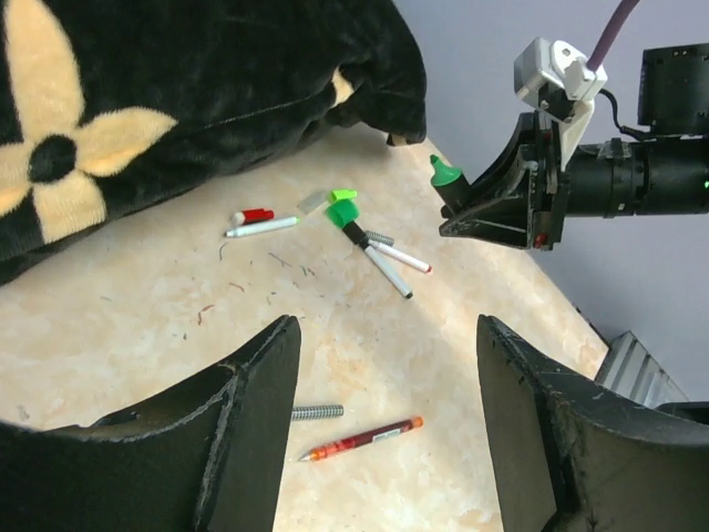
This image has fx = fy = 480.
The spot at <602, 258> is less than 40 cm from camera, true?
no
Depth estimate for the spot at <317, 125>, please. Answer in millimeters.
496 mm
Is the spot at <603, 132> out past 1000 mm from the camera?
no
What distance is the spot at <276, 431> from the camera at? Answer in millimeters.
119 mm
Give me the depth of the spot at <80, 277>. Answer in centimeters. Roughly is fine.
36 cm
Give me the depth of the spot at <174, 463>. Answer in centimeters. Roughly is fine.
6 cm
